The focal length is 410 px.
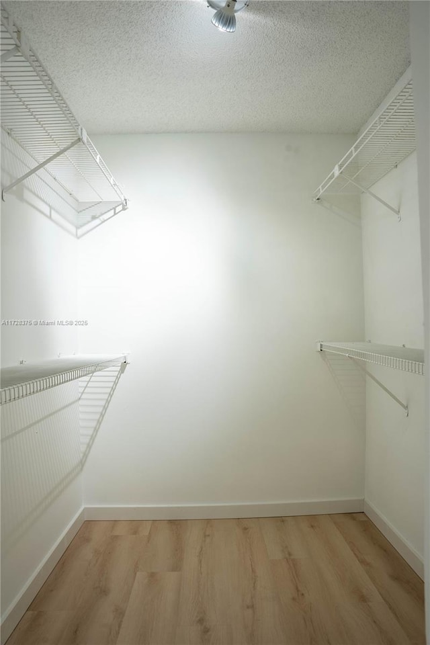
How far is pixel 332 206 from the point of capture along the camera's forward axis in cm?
258

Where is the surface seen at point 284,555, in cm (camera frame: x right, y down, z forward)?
(35, 117, 206)

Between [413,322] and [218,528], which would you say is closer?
[413,322]

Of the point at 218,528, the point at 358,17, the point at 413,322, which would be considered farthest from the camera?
the point at 218,528

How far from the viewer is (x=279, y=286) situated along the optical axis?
8.38 ft

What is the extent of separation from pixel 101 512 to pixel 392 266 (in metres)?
2.19

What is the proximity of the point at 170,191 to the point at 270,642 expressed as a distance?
229cm

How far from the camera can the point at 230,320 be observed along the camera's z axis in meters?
2.54

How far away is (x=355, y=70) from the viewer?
1.93 metres

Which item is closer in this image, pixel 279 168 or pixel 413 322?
pixel 413 322

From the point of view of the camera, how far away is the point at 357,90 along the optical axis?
2.10 meters

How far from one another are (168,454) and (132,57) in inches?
82.7

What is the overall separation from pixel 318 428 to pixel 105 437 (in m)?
1.31

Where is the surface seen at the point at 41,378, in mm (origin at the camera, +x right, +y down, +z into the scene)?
(-551, 178, 1305)

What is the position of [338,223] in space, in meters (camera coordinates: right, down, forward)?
(0.78, -0.62, 2.57)

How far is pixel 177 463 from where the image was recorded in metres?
2.51

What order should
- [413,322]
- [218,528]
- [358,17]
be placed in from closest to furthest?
[358,17] < [413,322] < [218,528]

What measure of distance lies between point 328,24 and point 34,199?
146 cm

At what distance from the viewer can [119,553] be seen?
6.86 feet

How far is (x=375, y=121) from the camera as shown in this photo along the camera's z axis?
1.59 metres

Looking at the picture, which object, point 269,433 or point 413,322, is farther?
point 269,433

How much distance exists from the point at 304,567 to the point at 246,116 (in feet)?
7.85

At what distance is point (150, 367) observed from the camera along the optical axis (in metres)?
2.53
